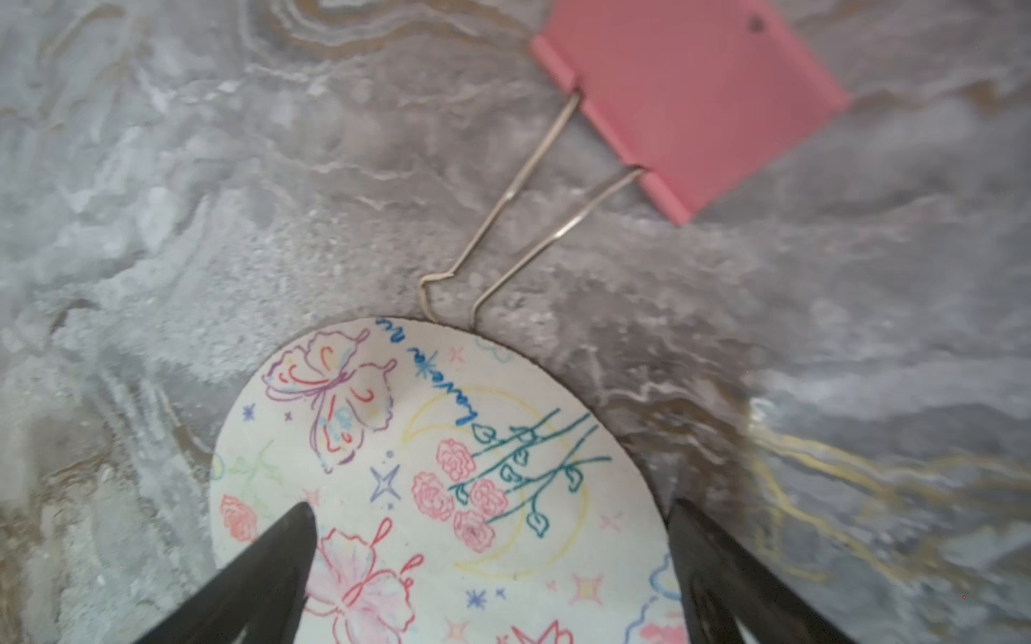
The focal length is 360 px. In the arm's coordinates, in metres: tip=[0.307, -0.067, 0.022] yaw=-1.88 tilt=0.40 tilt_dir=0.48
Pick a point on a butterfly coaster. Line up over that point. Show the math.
Butterfly coaster: pixel (446, 475)
Going straight down, the gripper lands at: (511, 493)
Error right in the image ≈ -0.021 m
Error up in the image ≈ 0.002 m
Image right, in the arm's axes = (cos(yaw), sin(yaw)) = (cos(-1.88), sin(-1.88)) = (-0.304, -0.953)
Image up, in the arm's axes = (-sin(yaw), cos(yaw)) = (0.953, -0.304)
Move = error right × image right + error up × image up = -0.021 × (-0.304, -0.953) + 0.002 × (0.953, -0.304) = (0.008, 0.019) m
Target = tip + move = (0.307, -0.067) + (0.008, 0.019) = (0.315, -0.048) m
Length of the move = √(0.008² + 0.019²) = 0.021 m
Already lined up (within 0.02 m)? 0.021 ≥ 0.02, so no
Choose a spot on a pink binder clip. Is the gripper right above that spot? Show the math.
Pink binder clip: pixel (691, 101)
Going straight down, the gripper lands at: (511, 493)
Error right in the image ≈ 0.037 m
Error up in the image ≈ 0.093 m
Image right, in the arm's axes = (cos(yaw), sin(yaw)) = (cos(-1.88), sin(-1.88)) = (-0.304, -0.953)
Image up, in the arm's axes = (-sin(yaw), cos(yaw)) = (0.953, -0.304)
Move = error right × image right + error up × image up = 0.037 × (-0.304, -0.953) + 0.093 × (0.953, -0.304) = (0.077, -0.064) m
Target = tip + move = (0.307, -0.067) + (0.077, -0.064) = (0.384, -0.131) m
Length of the move = √(0.077² + (-0.064)²) = 0.100 m
Lined up (within 0.02 m)? 0.100 ≥ 0.02, so no
